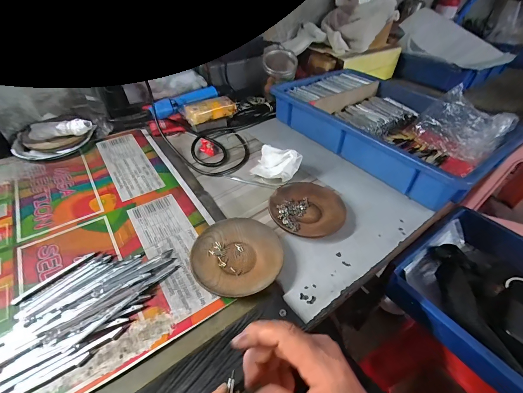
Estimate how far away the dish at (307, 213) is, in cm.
41.2
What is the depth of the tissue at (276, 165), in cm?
47.9
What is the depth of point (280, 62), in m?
0.65
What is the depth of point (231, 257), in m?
0.33
